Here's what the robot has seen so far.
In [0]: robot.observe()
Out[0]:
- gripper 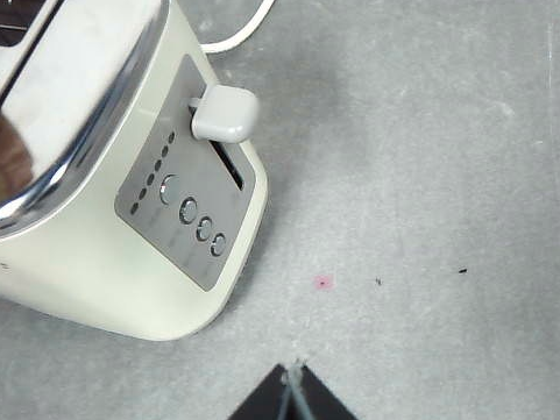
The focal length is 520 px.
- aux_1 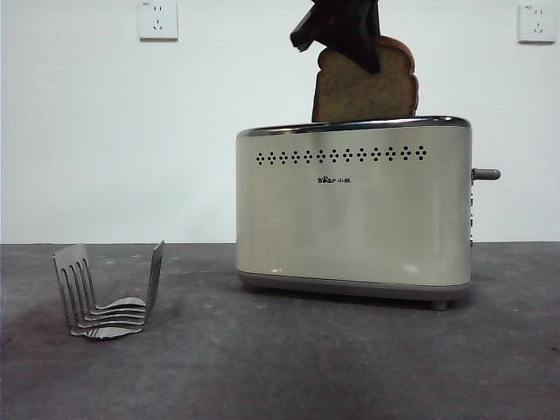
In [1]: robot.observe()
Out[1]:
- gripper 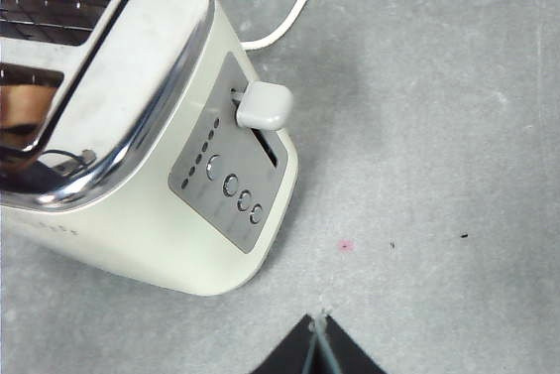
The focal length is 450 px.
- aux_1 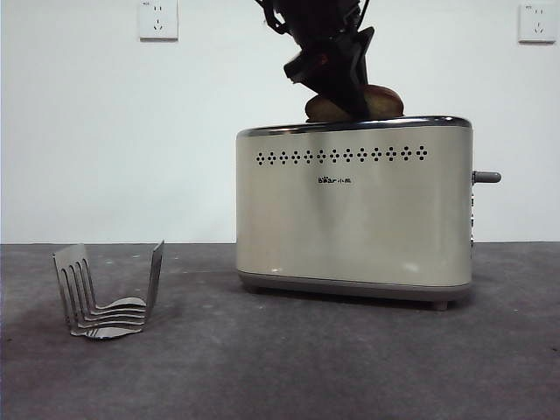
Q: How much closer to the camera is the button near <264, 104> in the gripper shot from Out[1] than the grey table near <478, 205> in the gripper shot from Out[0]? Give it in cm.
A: 9.9
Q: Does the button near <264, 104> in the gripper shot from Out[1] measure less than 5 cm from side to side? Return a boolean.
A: True
